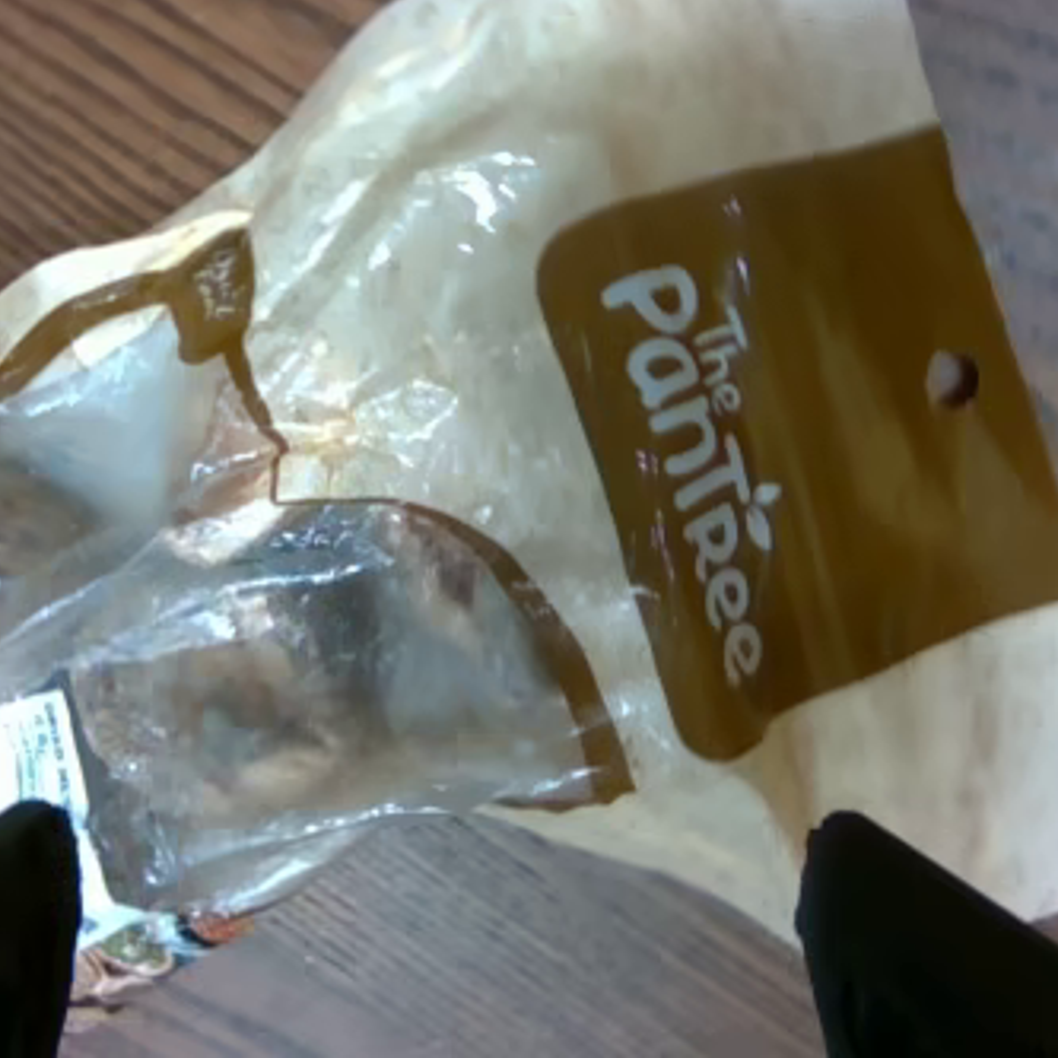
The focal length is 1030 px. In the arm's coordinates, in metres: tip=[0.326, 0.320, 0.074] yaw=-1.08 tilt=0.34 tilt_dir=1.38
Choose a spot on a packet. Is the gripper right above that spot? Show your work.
Packet: at (440, 487)
Spot straight below the gripper: (556, 636)
Error right in the image ≈ -0.019 m
Error up in the image ≈ 0.020 m
Image right, in the arm's axes = (cos(yaw), sin(yaw)) = (cos(-1.08), sin(-1.08)) = (0.471, -0.882)
Image up, in the arm's axes = (-sin(yaw), cos(yaw)) = (0.882, 0.471)
Move = error right * image right + error up * image up = -0.019 * (0.471, -0.882) + 0.020 * (0.882, 0.471) = (0.009, 0.026) m
Target = tip + move = (0.326, 0.320) + (0.009, 0.026) = (0.335, 0.346) m
Length of the move = sqrt(0.009^2 + 0.026^2) = 0.028 m
Lined up (within 0.02 m)? 0.028 >= 0.02, so no
